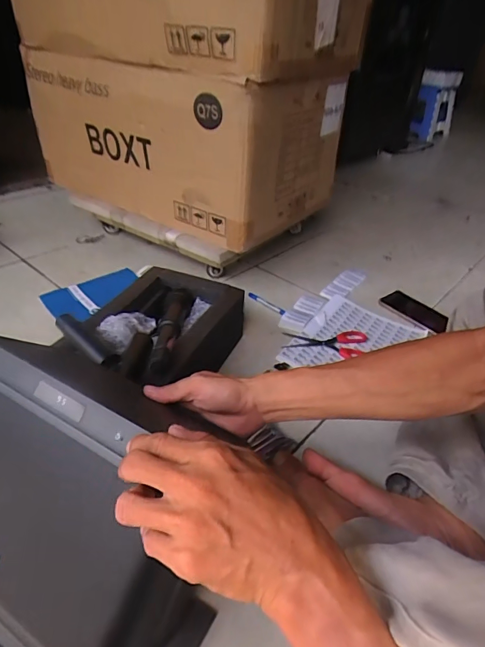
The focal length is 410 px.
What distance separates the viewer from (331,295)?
36.43 inches

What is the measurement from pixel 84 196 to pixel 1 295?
1.080 ft

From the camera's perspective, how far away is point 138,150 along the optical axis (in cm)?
85.4

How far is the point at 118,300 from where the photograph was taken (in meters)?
0.684

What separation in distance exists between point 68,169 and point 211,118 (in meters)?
0.449

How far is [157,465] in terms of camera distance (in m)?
0.252

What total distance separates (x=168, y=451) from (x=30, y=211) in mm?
1161

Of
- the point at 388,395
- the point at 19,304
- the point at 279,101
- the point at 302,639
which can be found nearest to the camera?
the point at 302,639

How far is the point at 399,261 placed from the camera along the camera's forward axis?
1.115 metres

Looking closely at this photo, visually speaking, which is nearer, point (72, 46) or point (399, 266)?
point (72, 46)

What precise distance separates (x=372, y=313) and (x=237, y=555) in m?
0.721

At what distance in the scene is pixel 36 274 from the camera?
0.917m

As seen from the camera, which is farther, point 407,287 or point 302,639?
point 407,287

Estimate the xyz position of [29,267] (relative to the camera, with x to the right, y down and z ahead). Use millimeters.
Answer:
(-490, -129, 944)

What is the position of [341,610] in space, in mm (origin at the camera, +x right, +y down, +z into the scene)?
(53, 154, 220)

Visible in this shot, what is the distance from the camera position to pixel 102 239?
1.088m

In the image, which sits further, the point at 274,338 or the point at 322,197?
the point at 322,197

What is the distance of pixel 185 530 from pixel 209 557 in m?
0.020

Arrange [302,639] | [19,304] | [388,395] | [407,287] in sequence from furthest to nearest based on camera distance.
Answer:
[407,287] → [19,304] → [388,395] → [302,639]

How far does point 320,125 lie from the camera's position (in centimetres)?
92.6

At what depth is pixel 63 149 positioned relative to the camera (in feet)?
3.183

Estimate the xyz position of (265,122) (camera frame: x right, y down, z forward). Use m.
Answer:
(0.042, -0.373, 0.761)

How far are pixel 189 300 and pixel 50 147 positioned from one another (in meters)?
0.601
